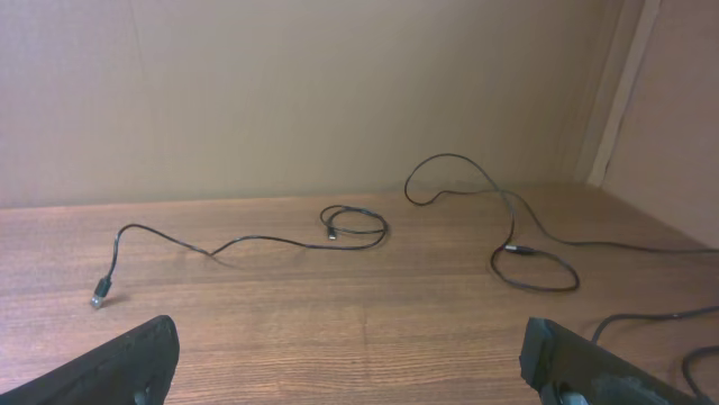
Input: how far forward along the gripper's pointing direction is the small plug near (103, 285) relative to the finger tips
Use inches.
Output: 9.3 inches more.
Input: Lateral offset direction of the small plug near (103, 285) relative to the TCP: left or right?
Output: Looks like left.
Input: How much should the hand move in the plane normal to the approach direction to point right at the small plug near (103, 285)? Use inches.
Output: Shift 10.5 inches to the left and 6.6 inches down.
